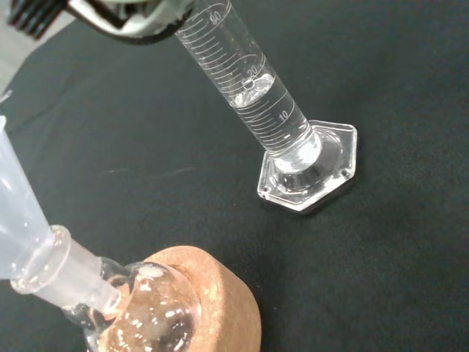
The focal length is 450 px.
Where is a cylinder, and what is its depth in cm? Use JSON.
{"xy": [215, 37], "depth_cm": 18.8}
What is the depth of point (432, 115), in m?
0.224
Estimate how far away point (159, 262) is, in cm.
22.2
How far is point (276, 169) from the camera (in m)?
0.248
